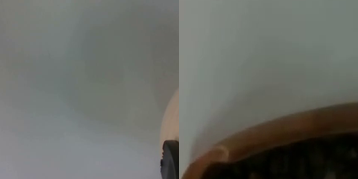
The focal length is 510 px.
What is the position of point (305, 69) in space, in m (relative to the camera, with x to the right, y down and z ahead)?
(0.014, -0.008, 0.195)

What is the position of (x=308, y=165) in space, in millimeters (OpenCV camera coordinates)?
(14, 27, 183)

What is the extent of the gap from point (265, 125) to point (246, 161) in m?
0.015

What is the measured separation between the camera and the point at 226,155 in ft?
0.574

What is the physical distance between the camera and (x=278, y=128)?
0.176 m

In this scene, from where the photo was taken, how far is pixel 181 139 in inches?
7.94

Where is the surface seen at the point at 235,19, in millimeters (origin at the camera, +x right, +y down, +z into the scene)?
(-12, -26, 199)

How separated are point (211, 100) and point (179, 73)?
1.6cm

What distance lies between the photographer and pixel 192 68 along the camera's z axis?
0.202m

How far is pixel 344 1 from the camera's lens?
19.3 centimetres

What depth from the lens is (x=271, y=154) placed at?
0.183 meters

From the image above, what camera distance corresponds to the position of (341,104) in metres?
0.188

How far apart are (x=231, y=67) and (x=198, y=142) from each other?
3.1cm

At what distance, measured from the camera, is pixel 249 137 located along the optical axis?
6.97 inches

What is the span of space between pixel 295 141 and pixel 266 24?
4.8cm

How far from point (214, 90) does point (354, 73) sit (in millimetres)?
53

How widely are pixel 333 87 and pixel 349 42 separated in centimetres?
1.8

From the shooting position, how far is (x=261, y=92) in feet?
0.647
